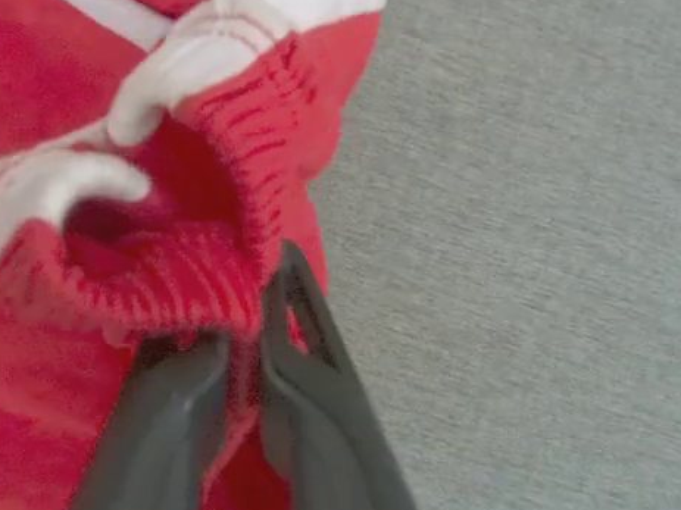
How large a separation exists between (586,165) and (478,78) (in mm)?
36

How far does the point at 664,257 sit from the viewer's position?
8.14 inches

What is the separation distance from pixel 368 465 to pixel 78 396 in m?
0.12

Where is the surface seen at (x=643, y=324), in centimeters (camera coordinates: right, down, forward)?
(7.8, 1.7, 20.8)

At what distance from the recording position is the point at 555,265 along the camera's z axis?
0.20 m

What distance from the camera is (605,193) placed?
20.0 centimetres

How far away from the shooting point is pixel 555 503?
21.1cm

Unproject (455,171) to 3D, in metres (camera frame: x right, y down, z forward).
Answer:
(0.028, -0.021, 0.190)

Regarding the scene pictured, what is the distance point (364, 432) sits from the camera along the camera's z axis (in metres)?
0.07

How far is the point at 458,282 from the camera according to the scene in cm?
19.5

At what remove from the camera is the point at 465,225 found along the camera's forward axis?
193 millimetres

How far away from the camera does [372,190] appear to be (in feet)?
0.61

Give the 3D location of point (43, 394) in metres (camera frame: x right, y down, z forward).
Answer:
(-0.070, 0.034, 0.168)

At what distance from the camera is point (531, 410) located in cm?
20.5

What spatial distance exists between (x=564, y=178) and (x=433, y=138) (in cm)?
3.5

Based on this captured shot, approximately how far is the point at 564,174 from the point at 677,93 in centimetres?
3.7
